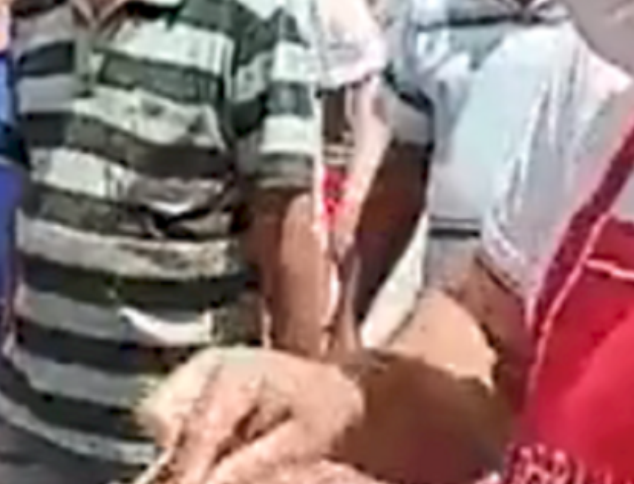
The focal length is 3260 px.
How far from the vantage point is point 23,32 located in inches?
158

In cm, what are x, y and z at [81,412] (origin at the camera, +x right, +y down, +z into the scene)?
(-28, 20, 387)

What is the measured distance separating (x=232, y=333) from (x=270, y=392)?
5.77ft

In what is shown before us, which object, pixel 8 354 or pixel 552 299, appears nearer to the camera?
pixel 552 299

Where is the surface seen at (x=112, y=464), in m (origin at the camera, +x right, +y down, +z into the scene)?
(-0.24, 0.26, 3.82)

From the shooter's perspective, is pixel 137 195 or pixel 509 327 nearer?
pixel 509 327

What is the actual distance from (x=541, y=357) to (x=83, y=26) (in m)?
1.98

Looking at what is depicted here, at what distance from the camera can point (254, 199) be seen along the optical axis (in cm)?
389

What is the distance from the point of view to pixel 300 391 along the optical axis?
2.19 metres

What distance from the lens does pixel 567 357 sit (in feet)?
6.51

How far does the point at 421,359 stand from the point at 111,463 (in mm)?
1581

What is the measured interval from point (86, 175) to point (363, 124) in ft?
5.09

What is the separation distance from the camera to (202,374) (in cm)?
222

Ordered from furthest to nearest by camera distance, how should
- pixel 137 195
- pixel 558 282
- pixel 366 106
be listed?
1. pixel 366 106
2. pixel 137 195
3. pixel 558 282

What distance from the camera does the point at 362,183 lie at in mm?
4838

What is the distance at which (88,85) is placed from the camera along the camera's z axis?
3.90 meters

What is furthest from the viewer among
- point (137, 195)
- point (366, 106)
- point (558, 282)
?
point (366, 106)

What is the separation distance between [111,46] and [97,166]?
5.7 inches

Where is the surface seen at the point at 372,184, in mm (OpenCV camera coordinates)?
(77, -80, 4514)

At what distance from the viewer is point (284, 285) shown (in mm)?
3896

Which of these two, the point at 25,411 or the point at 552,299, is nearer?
the point at 552,299

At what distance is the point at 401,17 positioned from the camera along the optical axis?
4.71 m

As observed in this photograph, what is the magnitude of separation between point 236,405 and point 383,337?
0.73 meters
